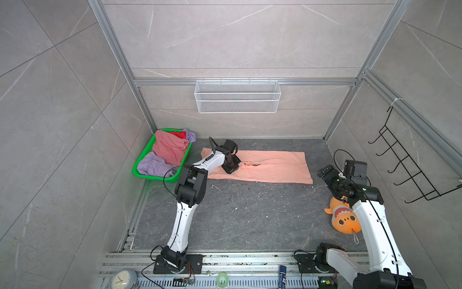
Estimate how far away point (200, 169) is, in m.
0.626
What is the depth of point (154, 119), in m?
1.146
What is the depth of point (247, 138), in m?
1.232
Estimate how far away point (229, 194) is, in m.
0.962
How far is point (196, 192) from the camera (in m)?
0.605
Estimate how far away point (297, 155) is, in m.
1.129
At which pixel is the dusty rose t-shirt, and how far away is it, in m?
(173, 147), 1.060 m
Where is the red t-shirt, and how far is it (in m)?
(181, 134), 1.082 m
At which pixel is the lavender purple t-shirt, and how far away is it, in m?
(153, 164), 1.003 m
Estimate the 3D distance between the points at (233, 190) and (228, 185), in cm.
4.1
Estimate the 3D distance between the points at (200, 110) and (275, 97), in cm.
40.5
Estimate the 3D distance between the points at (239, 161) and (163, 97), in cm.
57.9
